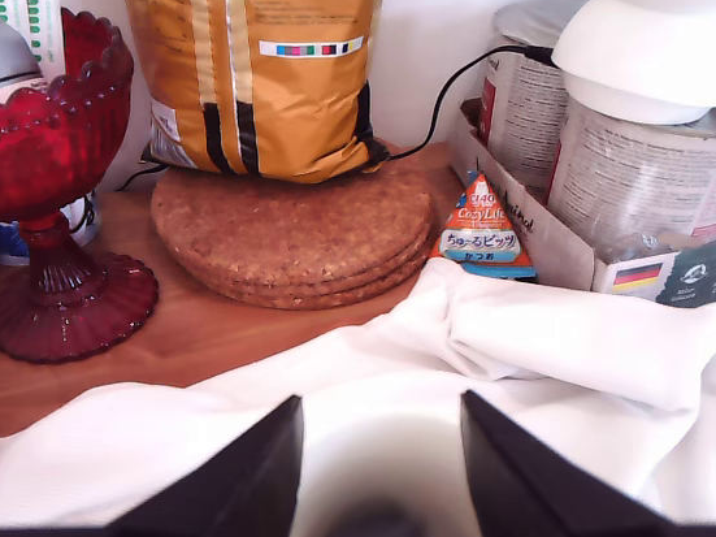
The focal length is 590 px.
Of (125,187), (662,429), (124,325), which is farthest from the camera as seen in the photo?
(125,187)

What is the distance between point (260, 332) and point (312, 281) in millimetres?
44

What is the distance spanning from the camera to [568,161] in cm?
33.9

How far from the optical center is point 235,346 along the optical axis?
1.127ft

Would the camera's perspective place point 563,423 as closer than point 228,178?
Yes

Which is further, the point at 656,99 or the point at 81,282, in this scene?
the point at 81,282

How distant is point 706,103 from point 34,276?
372mm

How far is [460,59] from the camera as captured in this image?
50.3cm

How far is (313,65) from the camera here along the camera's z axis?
0.38m

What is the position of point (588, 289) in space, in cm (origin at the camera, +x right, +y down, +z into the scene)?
(13.5, 1.2, 34.6)

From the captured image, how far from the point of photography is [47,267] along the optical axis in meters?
0.34

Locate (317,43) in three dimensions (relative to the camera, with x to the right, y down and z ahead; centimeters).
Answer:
(-2.5, -13.9, 36.7)

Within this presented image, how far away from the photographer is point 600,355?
0.971 feet

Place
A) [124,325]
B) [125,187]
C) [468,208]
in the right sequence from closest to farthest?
1. [124,325]
2. [468,208]
3. [125,187]

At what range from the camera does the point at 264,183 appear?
0.44 m

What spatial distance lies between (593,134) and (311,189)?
0.657ft

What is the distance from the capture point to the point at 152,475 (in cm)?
25.9

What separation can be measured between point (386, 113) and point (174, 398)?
0.32 metres

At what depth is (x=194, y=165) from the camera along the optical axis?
43.2 cm

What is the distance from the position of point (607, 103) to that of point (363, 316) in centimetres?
18.0

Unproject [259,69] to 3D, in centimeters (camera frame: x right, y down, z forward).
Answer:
(-6.2, -12.5, 37.0)

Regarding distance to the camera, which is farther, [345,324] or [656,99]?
[345,324]

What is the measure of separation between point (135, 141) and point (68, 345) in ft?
0.66
